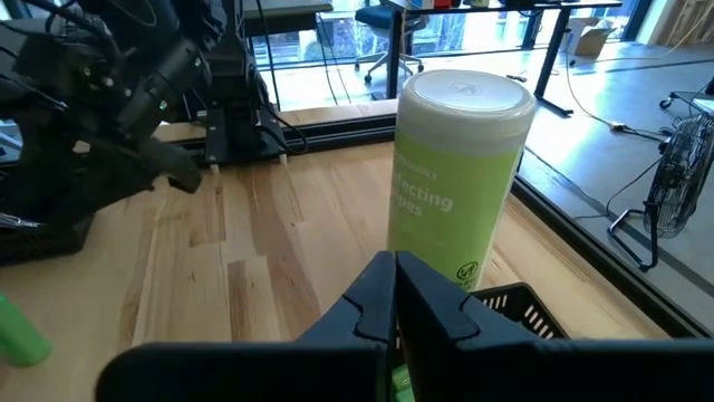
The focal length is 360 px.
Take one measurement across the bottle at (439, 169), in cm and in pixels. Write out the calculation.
Real size ≈ 9.6 cm
Opposite edges: (394, 154), (507, 191)
Size in pixels = √((507 - 394)² + (191 - 154)²) = 119 px
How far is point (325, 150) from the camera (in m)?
0.63
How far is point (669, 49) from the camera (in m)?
4.39
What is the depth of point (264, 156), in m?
0.58
